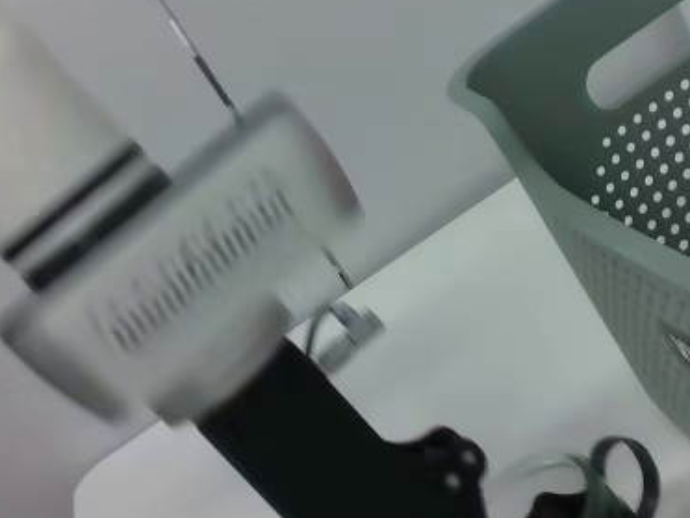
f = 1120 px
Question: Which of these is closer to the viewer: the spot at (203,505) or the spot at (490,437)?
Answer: The spot at (490,437)

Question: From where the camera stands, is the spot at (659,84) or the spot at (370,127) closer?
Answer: The spot at (659,84)

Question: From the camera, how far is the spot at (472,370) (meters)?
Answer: 0.664m

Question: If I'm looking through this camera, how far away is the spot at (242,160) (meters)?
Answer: 0.343m

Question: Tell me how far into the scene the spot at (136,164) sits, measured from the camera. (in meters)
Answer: 0.367m

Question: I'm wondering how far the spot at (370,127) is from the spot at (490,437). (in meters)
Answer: 0.300m

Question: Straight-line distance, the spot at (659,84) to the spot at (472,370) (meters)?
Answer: 0.212m

